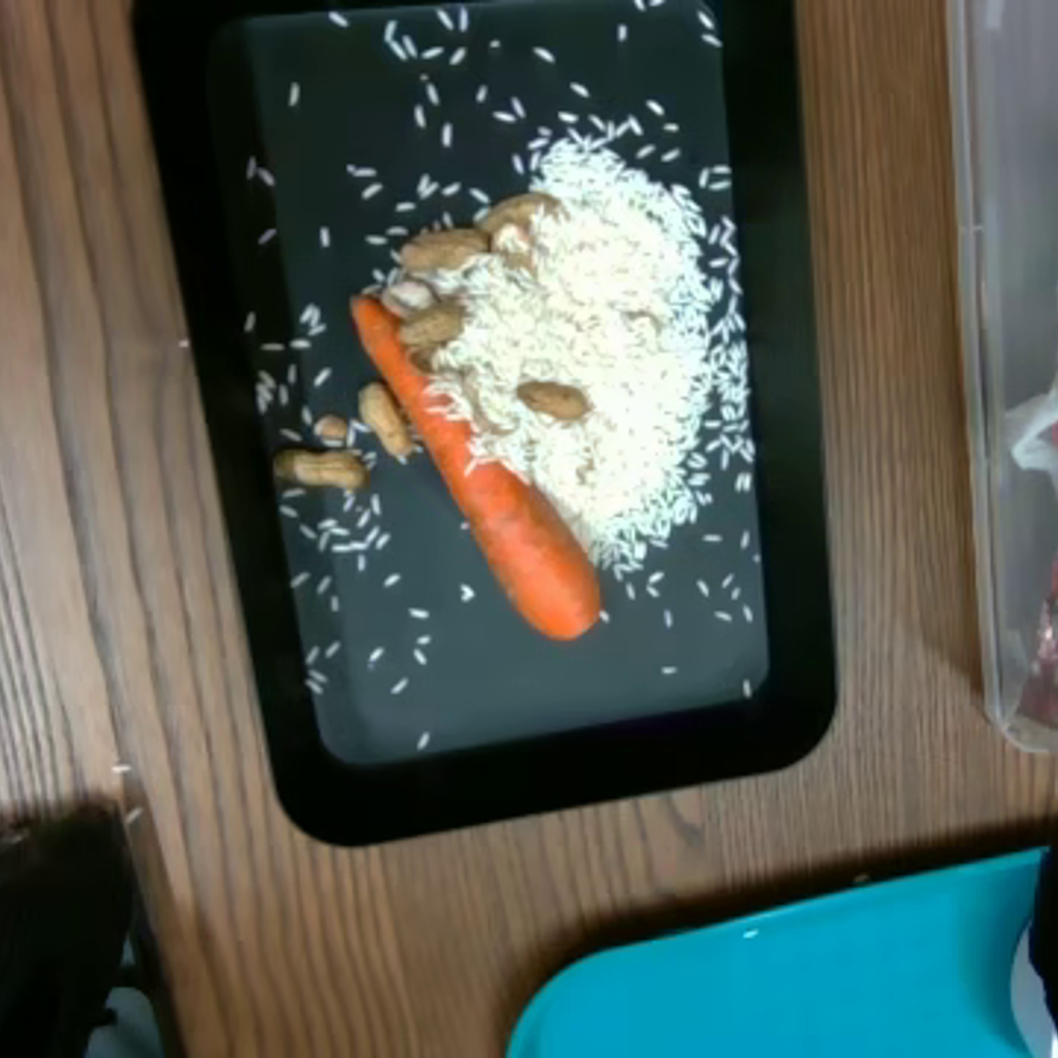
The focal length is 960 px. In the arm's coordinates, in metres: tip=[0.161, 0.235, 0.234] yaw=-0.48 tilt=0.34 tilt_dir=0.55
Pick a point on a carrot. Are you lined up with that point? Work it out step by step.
Carrot: pixel (539, 562)
Spot straight below the gripper: (457, 517)
Error right in the image ~ 0.025 m
Error up in the image ~ -0.012 m
Image right, in the arm's axes = (cos(yaw), sin(yaw)) = (cos(-0.48), sin(-0.48)) = (0.887, -0.462)
Image up, in the arm's axes = (-sin(yaw), cos(yaw)) = (0.462, 0.887)
Move = error right * image right + error up * image up = 0.025 * (0.887, -0.462) + (-0.012) * (0.462, 0.887) = (0.017, -0.022) m
Target = tip + move = (0.161, 0.235) + (0.017, -0.022) = (0.178, 0.213) m
Distance to move = sqrt(0.017**2 + (-0.022)**2) = 0.028 m
Lined up (within 0.02 m)? 0.028 >= 0.02, so no
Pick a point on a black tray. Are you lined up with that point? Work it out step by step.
Black tray: pixel (683, 700)
Spot straight below the gripper: (457, 517)
Error right in the image ~ 0.083 m
Error up in the image ~ -0.070 m
Image right, in the arm's axes = (cos(yaw), sin(yaw)) = (cos(-0.48), sin(-0.48)) = (0.887, -0.462)
Image up, in the arm's axes = (-sin(yaw), cos(yaw)) = (0.462, 0.887)
Move = error right * image right + error up * image up = 0.083 * (0.887, -0.462) + (-0.070) * (0.462, 0.887) = (0.041, -0.100) m
Target = tip + move = (0.161, 0.235) + (0.041, -0.100) = (0.202, 0.135) m
Distance to move = sqrt(0.041**2 + (-0.100)**2) = 0.108 m
Lined up (within 0.02 m)? 0.108 >= 0.02, so no
